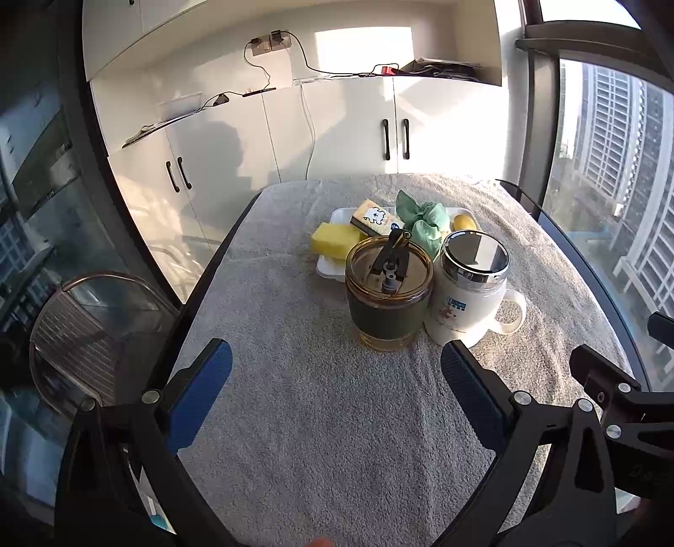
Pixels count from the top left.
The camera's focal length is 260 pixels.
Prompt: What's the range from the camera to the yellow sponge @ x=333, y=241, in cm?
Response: 38.2 cm

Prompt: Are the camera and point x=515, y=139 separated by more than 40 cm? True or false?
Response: True

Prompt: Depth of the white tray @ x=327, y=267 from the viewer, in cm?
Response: 38.2 cm

